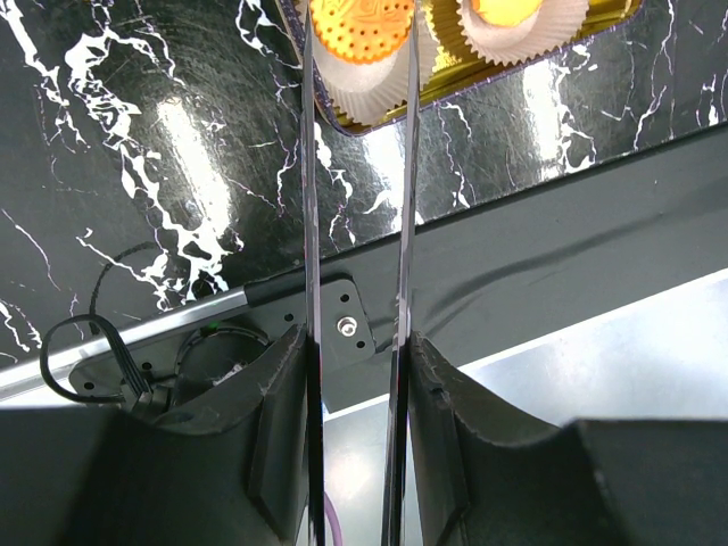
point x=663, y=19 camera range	11 inches
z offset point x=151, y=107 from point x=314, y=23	2 inches
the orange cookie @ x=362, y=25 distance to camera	8 inches
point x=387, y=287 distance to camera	13 inches
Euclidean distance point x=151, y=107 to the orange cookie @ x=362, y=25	5 inches
